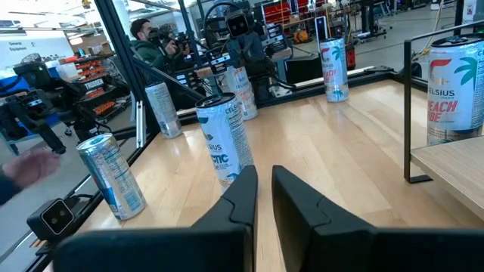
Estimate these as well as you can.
[request] Which side of the pale canned beverage near [219, 112] would I tap, right or left as seen in the image, to move it farther from the can near [100, 152]?
[reply] left
[request] Turn the photo upside down with a half-turn. Is the can near [100, 152] then to the left or right of the pale canned beverage near [219, 112]?
[reply] right
